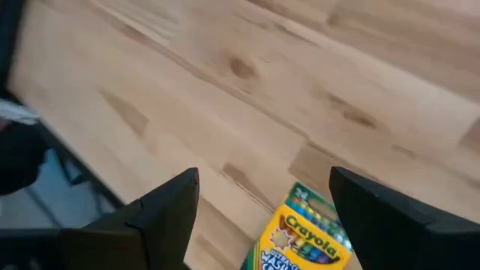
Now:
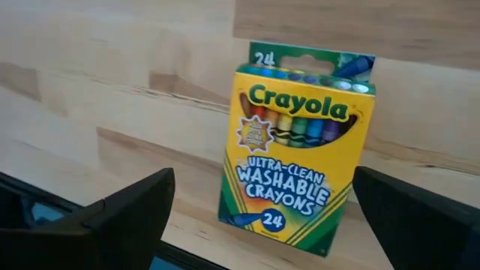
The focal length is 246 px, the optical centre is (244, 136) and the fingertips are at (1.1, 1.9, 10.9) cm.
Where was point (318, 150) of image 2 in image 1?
[312, 264]
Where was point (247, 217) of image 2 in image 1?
out of view
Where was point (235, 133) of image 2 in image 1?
[269, 232]
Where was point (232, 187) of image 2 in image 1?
[254, 260]
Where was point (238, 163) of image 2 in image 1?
[264, 249]
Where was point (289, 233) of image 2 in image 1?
out of view
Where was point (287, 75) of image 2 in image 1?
[311, 217]
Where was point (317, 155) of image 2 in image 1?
[311, 267]
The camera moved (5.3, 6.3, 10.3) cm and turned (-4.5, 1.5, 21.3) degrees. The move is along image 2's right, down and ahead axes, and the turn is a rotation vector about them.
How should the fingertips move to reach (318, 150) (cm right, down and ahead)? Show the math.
Match in image 1: (312, 264)
Lens distortion: small
Corrected for the turn = (312, 264) rotated by (4.5, -1.5, -21.3) degrees = (340, 209)
Shift in y = 209 − 150 = 59 px
Pixels from centre = 209 − 136 = 73 px
Depth = (focal length × move down − pixels from centre × move ahead) ÷ shift = (246 × 6.3 − 73 × 10.3) ÷ 59 = (1549.8 − 751.9) ÷ 59 = 797.9 ÷ 59 = 13.5 cm
Right of the camera = (x − centre x) × depth ÷ focal length = (318 − 244) × 13.5 ÷ 246 = 4.1 cm
Down from the camera = (y − centre y) × depth ÷ focal length = (150 − 136) × 13.5 ÷ 246 = 0.8 cm
Offset = (right, down, depth) − fingertips = (4.1, 0.8, 13.5) − (1.1, 1.9, 10.9) = (3.0, -1.1, 2.6) cm
Between the fingers? no
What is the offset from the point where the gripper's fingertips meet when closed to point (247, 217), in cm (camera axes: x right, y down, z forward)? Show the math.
Match in image 1: out of view, so can't triangulate
Depth by eye ≈ 15.5 cm
Right of the camera = (x − centre x) × depth ÷ focal length = (247 − 244) × 15.5 ÷ 246 = 0.2 cm
Down from the camera = (y − centre y) × depth ÷ focal length = (217 − 136) × 15.5 ÷ 246 = 5.1 cm
Offset = (right, down, depth) − fingertips = (0.2, 5.1, 15.5) − (1.1, 1.9, 10.9) = (-0.9, 3.2, 4.6) cm
Between the fingers? no
